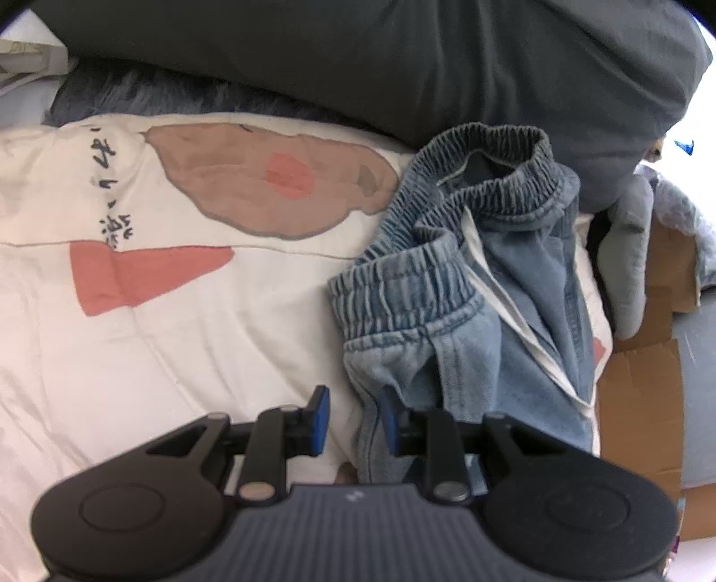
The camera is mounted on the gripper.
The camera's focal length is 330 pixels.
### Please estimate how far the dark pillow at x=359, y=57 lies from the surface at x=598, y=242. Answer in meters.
Roughly 0.481m in a straight line.

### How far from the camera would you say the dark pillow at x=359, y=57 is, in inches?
I'd say 7.0in.

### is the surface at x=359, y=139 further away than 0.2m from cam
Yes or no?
Yes

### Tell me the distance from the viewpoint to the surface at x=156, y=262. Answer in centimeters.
About 14.4cm.

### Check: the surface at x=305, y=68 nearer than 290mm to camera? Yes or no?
Yes

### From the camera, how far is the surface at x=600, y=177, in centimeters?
Maybe 32.1cm.

